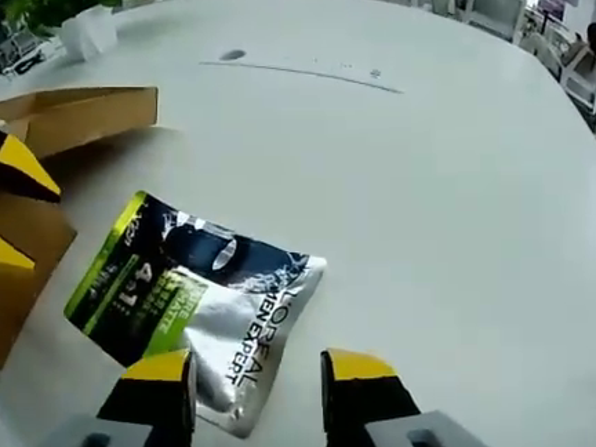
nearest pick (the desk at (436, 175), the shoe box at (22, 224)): the shoe box
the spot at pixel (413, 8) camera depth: 629 mm
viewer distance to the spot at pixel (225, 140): 265 mm
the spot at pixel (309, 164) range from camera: 245 mm
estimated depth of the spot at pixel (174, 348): 156 mm
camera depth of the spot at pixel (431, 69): 369 mm
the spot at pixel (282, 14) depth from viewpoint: 528 mm
